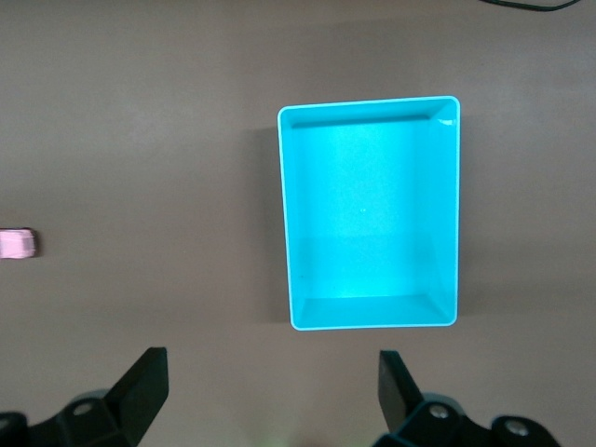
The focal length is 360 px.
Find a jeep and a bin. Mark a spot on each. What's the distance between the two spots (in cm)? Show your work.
Jeep: at (19, 245), depth ≈ 64.5 cm
Bin: at (370, 214), depth ≈ 61.1 cm
Offset in the image plane ≈ 62.9 cm
Depth offset = 64.5 - 61.1 = 3.4 cm
Total distance = sqrt(offset in the image plane^2 + depth offset^2) = sqrt(62.9^2 + 3.4^2) = 63.0 cm
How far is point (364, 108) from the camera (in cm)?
51.9
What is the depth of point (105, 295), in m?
0.66
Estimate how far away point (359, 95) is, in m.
0.58
